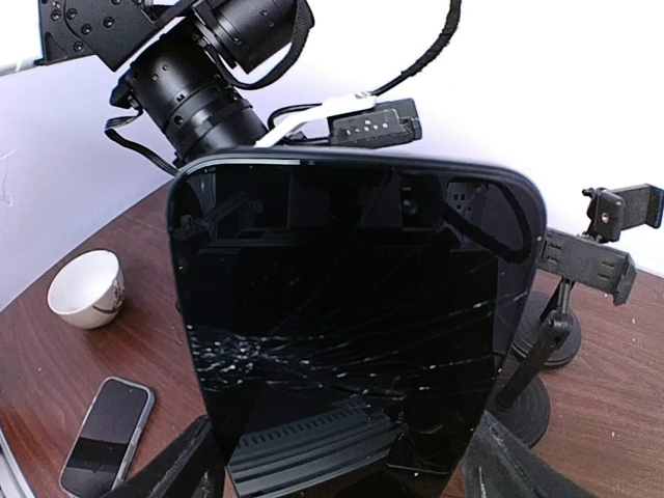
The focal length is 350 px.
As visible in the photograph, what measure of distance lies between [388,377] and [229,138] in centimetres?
16.8

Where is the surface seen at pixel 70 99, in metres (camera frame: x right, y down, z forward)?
(-0.494, -0.272, 0.480)

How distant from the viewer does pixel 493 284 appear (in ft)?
0.208

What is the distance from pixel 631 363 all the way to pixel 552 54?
43.2cm

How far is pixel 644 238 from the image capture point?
436 mm

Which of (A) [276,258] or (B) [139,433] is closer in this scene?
(A) [276,258]

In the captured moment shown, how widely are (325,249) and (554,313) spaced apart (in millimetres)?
225

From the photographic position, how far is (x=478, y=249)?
6.1 cm

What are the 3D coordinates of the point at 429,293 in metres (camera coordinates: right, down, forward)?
(0.017, 0.009, 0.064)

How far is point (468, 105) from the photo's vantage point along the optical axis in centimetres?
50.3

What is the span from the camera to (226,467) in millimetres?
79

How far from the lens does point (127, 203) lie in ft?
2.183

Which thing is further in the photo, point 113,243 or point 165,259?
point 113,243

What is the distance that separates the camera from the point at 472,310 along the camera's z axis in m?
0.066

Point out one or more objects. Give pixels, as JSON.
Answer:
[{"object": "cracked glass screen", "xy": [353, 322]}]

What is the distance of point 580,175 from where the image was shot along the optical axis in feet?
1.505

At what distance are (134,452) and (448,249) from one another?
1.232 feet

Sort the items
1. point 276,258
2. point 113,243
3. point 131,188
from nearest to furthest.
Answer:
1. point 276,258
2. point 113,243
3. point 131,188
